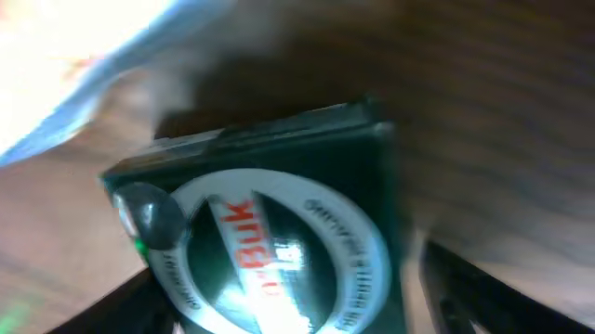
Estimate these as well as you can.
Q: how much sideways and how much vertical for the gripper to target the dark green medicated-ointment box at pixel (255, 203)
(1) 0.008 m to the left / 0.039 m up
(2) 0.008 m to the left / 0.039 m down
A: 1
